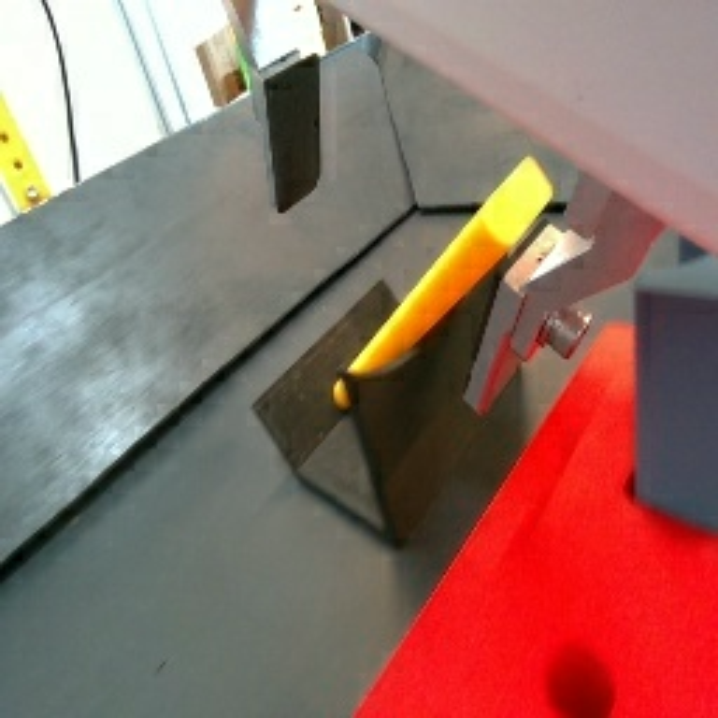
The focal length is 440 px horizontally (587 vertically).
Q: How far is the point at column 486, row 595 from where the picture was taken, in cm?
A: 11.8 centimetres
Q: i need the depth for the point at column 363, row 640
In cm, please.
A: 17.8 centimetres
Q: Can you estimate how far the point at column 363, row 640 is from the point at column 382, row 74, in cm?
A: 55.6 centimetres
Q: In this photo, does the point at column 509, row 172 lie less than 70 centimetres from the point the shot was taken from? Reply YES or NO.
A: YES
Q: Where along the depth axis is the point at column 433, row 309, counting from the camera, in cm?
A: 18.3 centimetres
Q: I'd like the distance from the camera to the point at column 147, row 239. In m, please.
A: 0.401 metres
